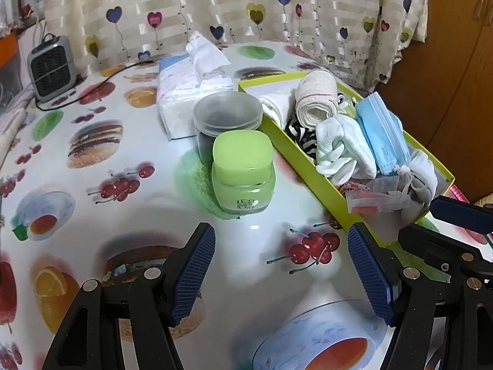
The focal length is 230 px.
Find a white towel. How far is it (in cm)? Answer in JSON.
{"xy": [315, 91], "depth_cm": 23.6}
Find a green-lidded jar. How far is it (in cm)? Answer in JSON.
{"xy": [242, 168], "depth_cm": 16.8}
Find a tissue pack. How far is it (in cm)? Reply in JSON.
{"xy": [181, 87], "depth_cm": 23.0}
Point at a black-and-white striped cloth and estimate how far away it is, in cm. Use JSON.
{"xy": [305, 138], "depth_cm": 24.4}
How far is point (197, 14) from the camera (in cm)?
55.3
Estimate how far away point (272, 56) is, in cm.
49.0
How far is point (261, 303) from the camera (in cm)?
15.4
